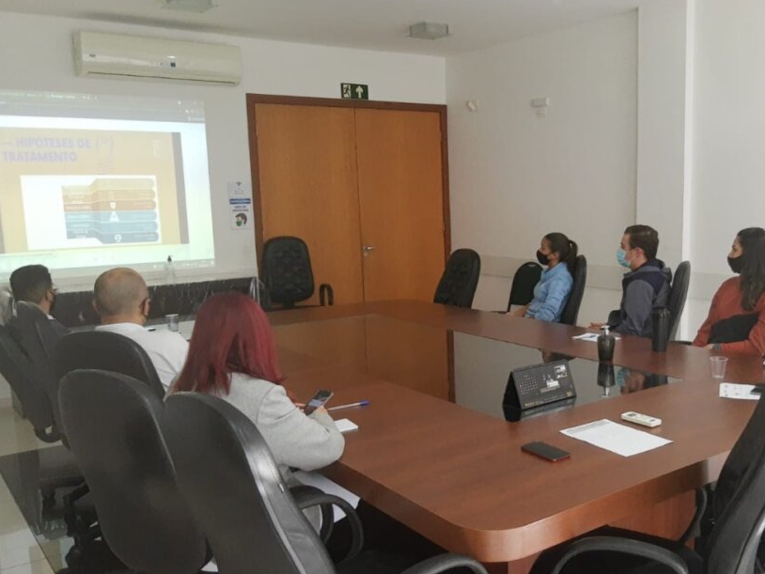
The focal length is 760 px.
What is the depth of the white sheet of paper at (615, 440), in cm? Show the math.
Edges: (560, 432), (671, 441)
Physical span across the line of sight ≈ 31.4 cm
Apparent span = √((671 − 560)² + (441 − 432)²) = 111 px
Depth = focal length × physical span / apparent span = 760 × 31.4 / 111 = 215.0 cm
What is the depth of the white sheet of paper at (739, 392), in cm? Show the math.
Edges: (718, 390), (760, 393)
Physical span across the line of sight ≈ 14.5 cm
Apparent span = √((760 − 718)² + (393 − 390)²) = 42 px
Depth = focal length × physical span / apparent span = 760 × 14.5 / 42 = 262.4 cm
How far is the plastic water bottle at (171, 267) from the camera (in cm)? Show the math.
Edges: (168, 255), (172, 284)
Physical span across the line of sight ≈ 22.9 cm
Apparent span = √((172 − 168)² + (284 − 255)²) = 29 px
Depth = focal length × physical span / apparent span = 760 × 22.9 / 29 = 600.1 cm
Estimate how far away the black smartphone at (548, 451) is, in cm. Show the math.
Edges: (523, 444), (567, 459)
Physical span across the line of sight ≈ 12.1 cm
Apparent span = √((567 − 523)² + (459 − 444)²) = 46 px
Depth = focal length × physical span / apparent span = 760 × 12.1 / 46 = 199.9 cm
